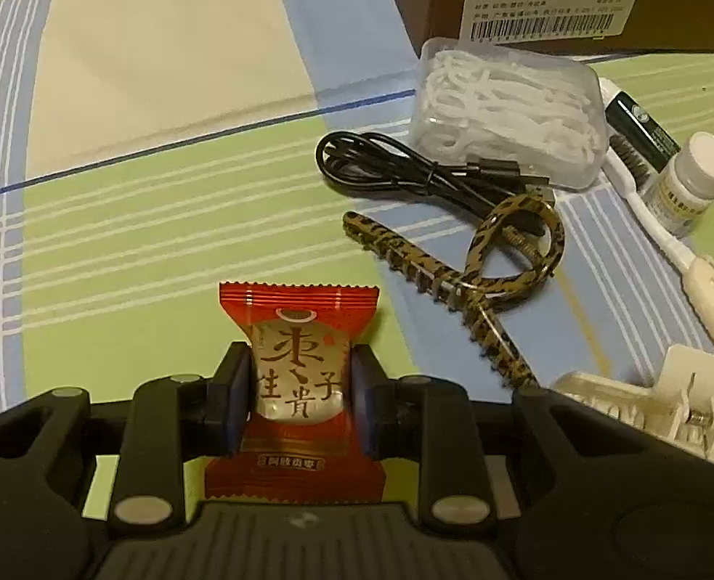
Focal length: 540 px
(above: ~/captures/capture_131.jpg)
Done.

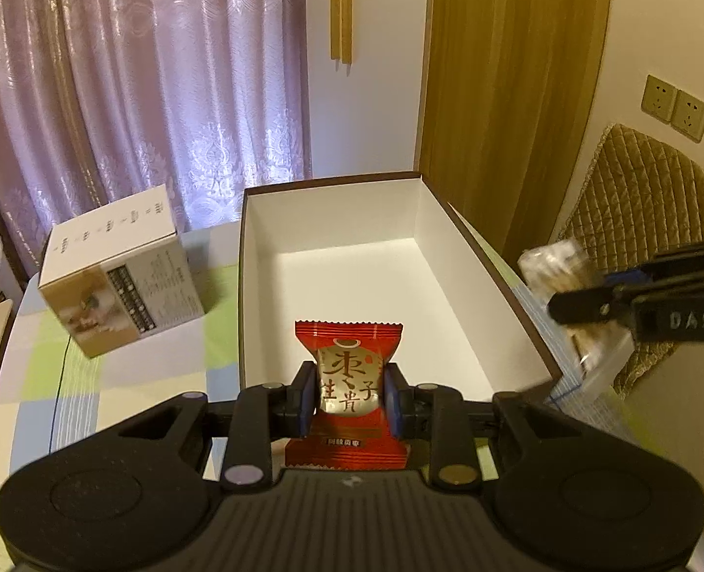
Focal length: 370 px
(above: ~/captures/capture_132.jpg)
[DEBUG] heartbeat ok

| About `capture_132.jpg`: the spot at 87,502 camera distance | 43 millimeters |
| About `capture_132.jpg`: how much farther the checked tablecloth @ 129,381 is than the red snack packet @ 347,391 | 230 millimeters |
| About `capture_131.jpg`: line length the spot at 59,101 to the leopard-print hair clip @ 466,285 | 220 millimeters |
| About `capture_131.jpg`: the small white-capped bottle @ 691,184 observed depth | 190 millimeters |
